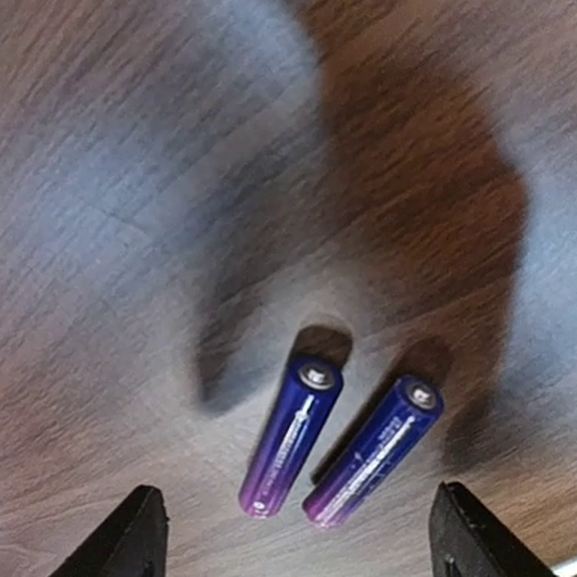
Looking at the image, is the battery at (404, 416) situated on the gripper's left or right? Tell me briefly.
With the gripper as reference, the battery at (404, 416) sits to the right.
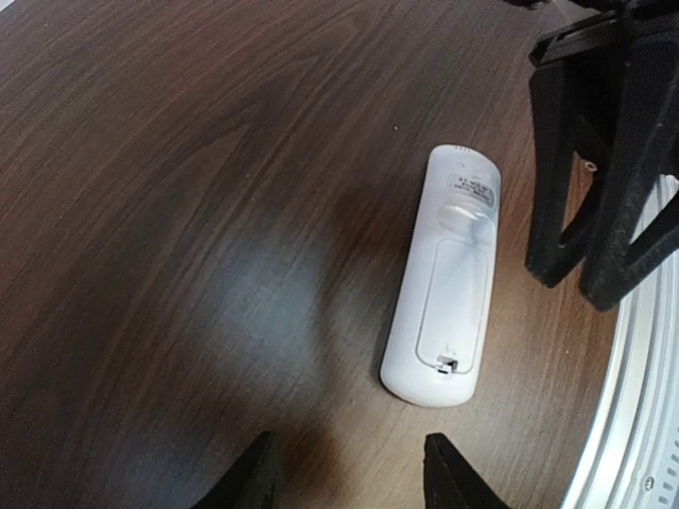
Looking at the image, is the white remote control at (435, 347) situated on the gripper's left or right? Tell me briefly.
With the gripper as reference, the white remote control at (435, 347) sits to the right.
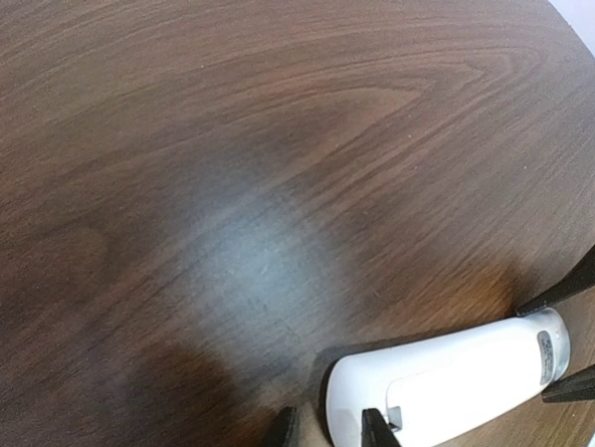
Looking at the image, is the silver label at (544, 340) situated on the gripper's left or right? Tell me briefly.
With the gripper as reference, the silver label at (544, 340) sits to the right.
